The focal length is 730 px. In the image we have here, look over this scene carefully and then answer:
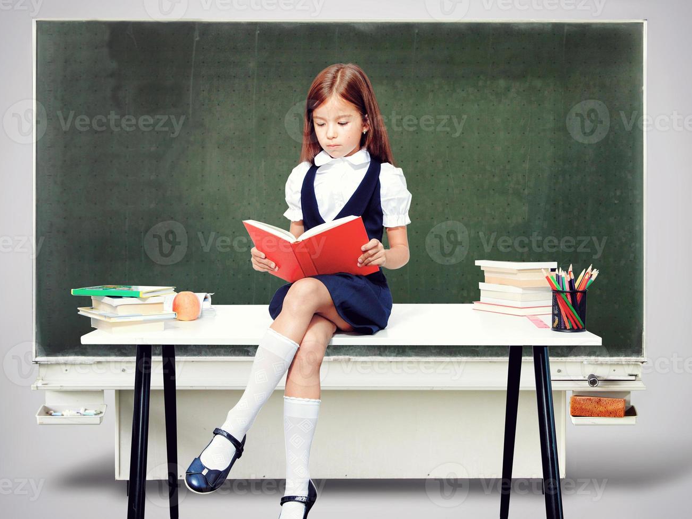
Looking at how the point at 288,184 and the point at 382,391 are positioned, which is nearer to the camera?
the point at 288,184

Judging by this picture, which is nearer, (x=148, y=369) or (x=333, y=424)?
(x=148, y=369)

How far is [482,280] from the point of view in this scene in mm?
3063

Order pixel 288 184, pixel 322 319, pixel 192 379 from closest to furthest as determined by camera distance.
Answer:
pixel 322 319, pixel 288 184, pixel 192 379

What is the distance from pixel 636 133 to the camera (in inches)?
116

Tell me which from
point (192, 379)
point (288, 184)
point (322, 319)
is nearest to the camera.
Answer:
point (322, 319)

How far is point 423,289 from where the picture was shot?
3060 millimetres

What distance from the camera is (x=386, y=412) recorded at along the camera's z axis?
2999 millimetres

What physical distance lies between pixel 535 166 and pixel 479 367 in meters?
0.85

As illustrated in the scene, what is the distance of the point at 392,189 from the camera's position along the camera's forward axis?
2.34 m

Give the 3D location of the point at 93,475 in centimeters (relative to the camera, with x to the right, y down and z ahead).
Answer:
(-106, 91, 305)

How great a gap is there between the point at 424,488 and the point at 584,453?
84 cm

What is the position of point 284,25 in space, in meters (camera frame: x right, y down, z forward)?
(-0.25, -0.95, 2.94)

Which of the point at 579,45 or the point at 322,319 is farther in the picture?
the point at 579,45

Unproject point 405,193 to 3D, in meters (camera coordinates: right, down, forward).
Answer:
(0.19, -0.21, 2.37)

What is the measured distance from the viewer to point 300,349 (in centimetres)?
194

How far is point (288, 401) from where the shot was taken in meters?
1.91

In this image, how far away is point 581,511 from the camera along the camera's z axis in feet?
8.75

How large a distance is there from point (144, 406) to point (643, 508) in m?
1.84

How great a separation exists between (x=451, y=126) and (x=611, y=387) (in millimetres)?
1243

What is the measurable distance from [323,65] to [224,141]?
20.0 inches

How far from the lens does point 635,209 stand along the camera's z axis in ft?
9.76

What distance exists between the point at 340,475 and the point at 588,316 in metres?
1.22
